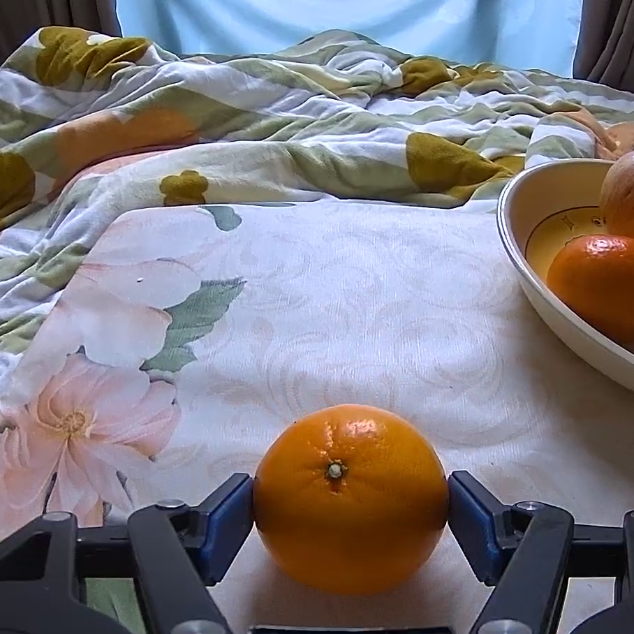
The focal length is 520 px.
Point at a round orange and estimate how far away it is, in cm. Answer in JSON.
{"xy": [609, 279], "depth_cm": 18.3}
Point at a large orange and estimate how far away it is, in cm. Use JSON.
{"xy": [350, 487], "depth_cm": 11.9}
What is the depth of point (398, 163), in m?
0.63
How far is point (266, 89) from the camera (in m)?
0.75
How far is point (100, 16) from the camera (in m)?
1.01
